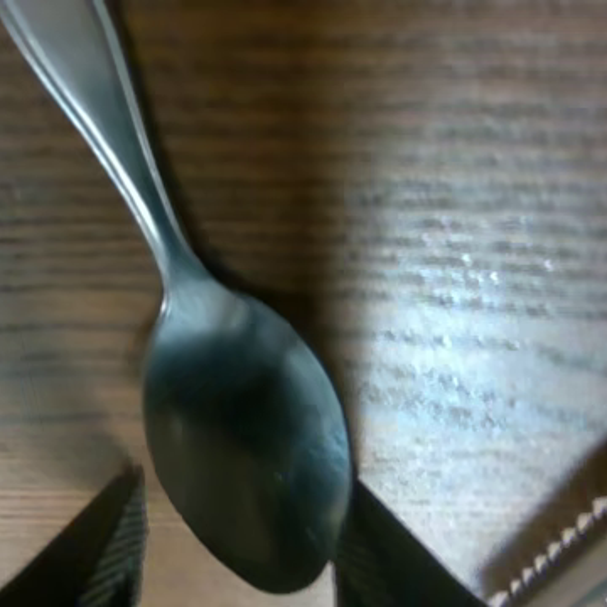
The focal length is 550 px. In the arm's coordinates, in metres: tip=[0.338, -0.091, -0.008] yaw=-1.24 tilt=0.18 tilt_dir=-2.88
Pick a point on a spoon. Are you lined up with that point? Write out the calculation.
Spoon: pixel (241, 407)
Going straight down, the gripper lands at: (230, 502)
Offset right in the image ≈ 0.002 m
Offset up in the image ≈ 0.029 m
Image right, in the arm's axes = (cos(yaw), sin(yaw)) = (cos(-1.24), sin(-1.24)) = (0.325, -0.946)
Image up, in the arm's axes = (-sin(yaw), cos(yaw)) = (0.946, 0.325)
Move = offset right * image right + offset up * image up = 0.002 * (0.325, -0.946) + 0.029 * (0.946, 0.325) = (0.028, 0.008) m
Goal = tip + move = (0.338, -0.091) + (0.028, 0.008) = (0.366, -0.083) m
Distance to move = sqrt(0.028^2 + 0.008^2) = 0.029 m
Lined up (within 0.02 m)? 0.029 >= 0.02, so no
